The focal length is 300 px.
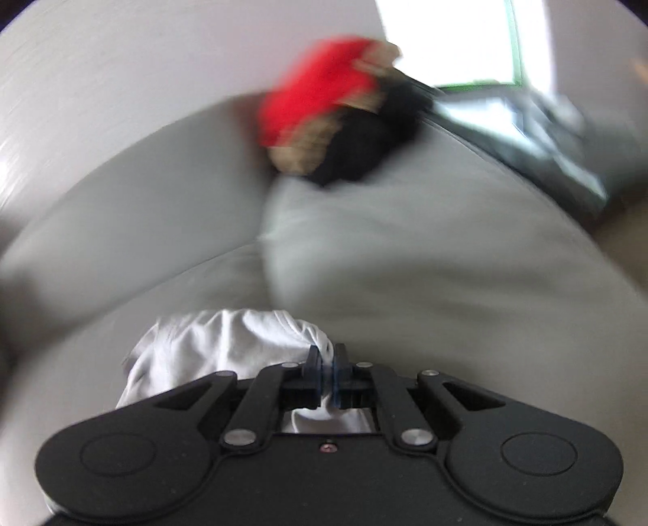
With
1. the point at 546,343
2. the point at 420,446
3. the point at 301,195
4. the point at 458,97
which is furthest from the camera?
the point at 458,97

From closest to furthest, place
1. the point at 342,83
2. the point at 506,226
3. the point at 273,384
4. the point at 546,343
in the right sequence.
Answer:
the point at 273,384, the point at 546,343, the point at 506,226, the point at 342,83

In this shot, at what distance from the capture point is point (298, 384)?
9.4 cm

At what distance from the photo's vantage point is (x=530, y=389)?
5.16 inches

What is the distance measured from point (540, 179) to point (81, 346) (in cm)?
81.5

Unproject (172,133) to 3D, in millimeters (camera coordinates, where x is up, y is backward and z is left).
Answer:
(249, -418, 266)

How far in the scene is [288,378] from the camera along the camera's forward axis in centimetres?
9.6

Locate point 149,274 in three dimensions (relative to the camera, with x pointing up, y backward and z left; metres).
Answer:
(0.010, -0.471, 0.322)

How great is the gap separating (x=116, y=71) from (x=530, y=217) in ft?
2.37

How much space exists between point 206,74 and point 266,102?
0.15 m

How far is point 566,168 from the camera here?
0.33 meters

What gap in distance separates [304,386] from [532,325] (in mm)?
145

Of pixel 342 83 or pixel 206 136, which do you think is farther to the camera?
pixel 206 136

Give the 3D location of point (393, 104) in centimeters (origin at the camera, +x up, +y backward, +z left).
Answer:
(21.3, -31.4, -7.7)

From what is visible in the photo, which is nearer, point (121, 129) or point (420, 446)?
point (420, 446)

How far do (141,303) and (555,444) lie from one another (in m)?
0.52

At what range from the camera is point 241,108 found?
1.415 ft

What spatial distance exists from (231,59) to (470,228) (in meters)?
0.54

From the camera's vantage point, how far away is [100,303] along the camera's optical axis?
1.547 feet

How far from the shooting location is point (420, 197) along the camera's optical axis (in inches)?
10.52

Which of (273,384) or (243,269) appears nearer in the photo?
(273,384)

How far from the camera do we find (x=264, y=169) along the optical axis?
465 mm

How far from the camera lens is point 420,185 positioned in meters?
0.28
